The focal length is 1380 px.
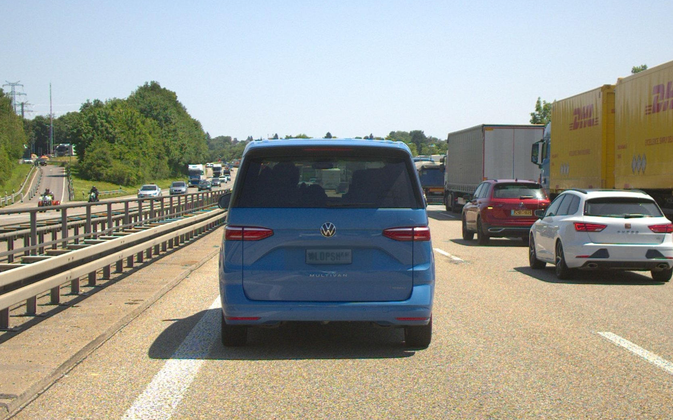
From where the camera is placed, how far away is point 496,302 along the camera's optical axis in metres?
17.0

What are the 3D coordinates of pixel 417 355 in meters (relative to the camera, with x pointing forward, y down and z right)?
(12.06, 1.26, 0.71)

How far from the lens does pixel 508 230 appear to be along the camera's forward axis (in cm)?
3299

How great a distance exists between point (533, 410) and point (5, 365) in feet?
13.1

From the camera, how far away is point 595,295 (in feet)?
60.7

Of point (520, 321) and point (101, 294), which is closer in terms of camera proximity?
point (520, 321)

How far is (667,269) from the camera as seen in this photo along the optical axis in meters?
20.6

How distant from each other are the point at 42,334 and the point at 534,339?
461cm

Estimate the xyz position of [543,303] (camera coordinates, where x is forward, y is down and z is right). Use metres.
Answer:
(17.08, 1.15, 2.55)

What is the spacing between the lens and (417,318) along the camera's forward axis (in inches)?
448

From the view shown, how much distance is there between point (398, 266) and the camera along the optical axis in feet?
37.5

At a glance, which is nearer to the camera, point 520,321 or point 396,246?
point 396,246

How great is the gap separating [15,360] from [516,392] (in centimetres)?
385

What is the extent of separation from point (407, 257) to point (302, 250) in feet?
2.85

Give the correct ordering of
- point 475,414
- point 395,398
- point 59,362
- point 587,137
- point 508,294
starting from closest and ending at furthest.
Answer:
point 475,414
point 395,398
point 59,362
point 508,294
point 587,137

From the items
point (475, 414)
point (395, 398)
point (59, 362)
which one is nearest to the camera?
point (475, 414)

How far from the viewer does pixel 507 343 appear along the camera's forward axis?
1286 cm

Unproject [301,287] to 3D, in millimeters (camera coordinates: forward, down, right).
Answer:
(11363, 636, -286)

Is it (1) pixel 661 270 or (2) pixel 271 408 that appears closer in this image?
(2) pixel 271 408

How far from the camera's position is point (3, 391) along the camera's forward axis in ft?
30.4

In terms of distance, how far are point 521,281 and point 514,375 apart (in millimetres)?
10005

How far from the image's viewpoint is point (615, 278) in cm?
2170

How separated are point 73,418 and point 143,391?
1181 millimetres
